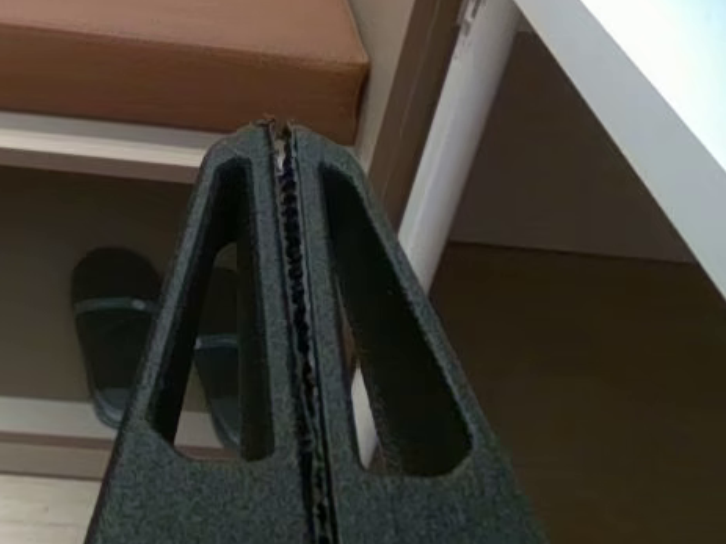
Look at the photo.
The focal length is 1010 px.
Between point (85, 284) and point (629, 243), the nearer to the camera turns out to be point (85, 284).
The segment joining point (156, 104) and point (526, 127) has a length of 0.70 meters.
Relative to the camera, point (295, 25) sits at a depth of 0.87 meters.
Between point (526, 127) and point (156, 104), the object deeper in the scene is point (526, 127).
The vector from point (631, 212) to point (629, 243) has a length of 0.05 meters.
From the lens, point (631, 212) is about 1.55 meters away.
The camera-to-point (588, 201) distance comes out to 1.53 meters.
